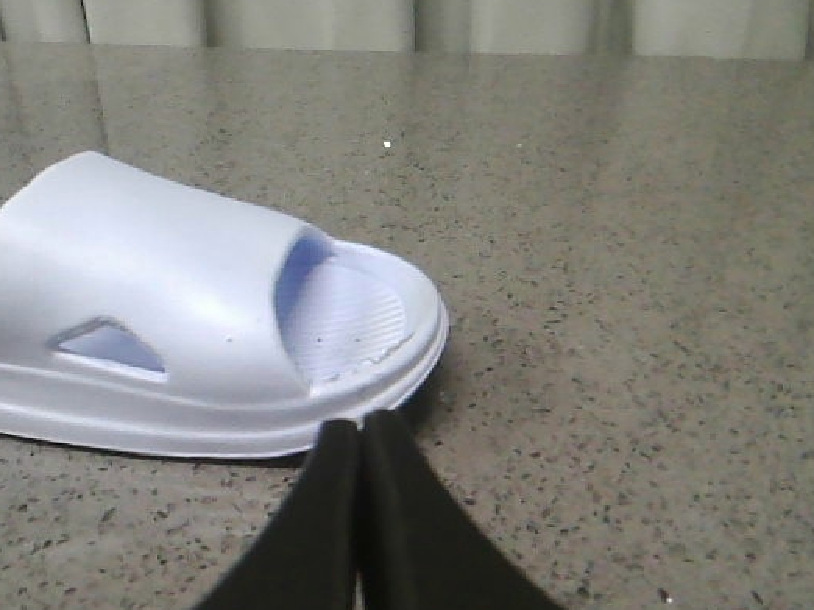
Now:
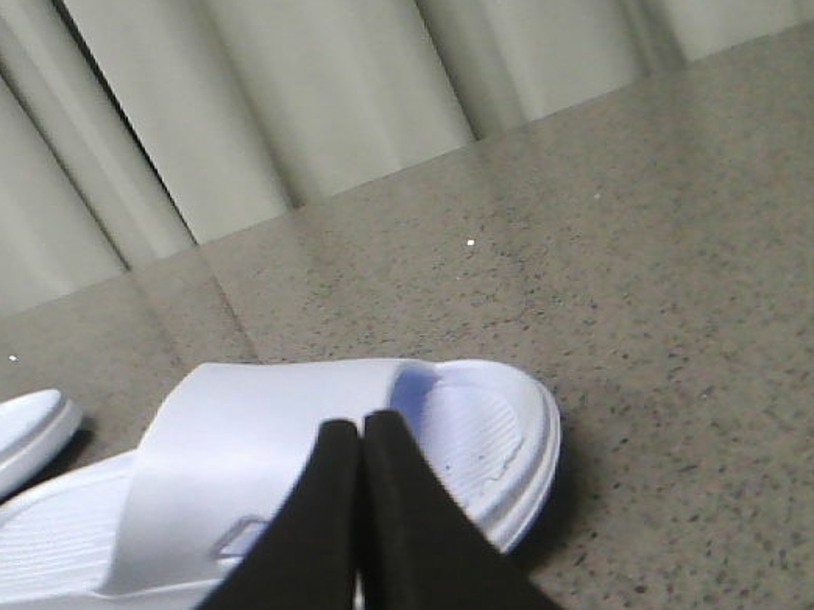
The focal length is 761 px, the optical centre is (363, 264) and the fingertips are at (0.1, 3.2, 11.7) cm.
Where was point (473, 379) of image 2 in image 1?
[368, 267]
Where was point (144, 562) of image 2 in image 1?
out of view
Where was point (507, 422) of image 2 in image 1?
[393, 316]
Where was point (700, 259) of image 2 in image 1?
[600, 233]
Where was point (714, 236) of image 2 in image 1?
[618, 217]
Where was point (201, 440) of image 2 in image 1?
[74, 225]
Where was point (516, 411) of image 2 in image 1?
[407, 308]
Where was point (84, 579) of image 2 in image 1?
out of view
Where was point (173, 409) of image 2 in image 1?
[44, 187]
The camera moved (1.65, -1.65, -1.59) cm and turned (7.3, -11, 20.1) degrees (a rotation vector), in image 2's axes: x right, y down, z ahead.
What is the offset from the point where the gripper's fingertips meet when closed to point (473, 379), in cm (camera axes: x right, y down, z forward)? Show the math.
Same point in image 1: (368, 267)
Lens distortion: small
With the camera's turn undone = (368, 267) rotated by (-7.3, 11, -20.1) degrees = (532, 336)
Parallax in x = 532 − 473 = 59 px
Pixels from centre = 532 − 363 = 169 px
Depth = (focal length × move right − pixels from centre × move ahead) ÷ parallax = (761 × 1.65 − 169 × (-1.59)) ÷ 59 = (1255.65 − (-268.71)) ÷ 59 = 1524.36 ÷ 59 = 25.8 cm
Right of the camera = (x − centre x) × depth ÷ focal length = (473 − 363) × 25.8 ÷ 761 = 3.7 cm
Down from the camera = (y − centre y) × depth ÷ focal length = (379 − 264) × 25.8 ÷ 761 = 3.9 cm
Offset = (right, down, depth) − fingertips = (3.7, 3.9, 25.8) − (0.1, 3.2, 11.7) = (3.6, 0.7, 14.1) cm
Between the fingers? no
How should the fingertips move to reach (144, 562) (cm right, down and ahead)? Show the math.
Same point in image 1: out of view, so can't triangulate
Depth ≈ 22.6 cm
Right of the camera ≈ -6.4 cm
Down from the camera ≈ 8.7 cm
Offset = (right, down, depth) − fingertips = (-6.4, 8.7, 22.6) − (0.1, 3.2, 11.7) = (-6.5, 5.5, 10.9) cm
Between the fingers? no
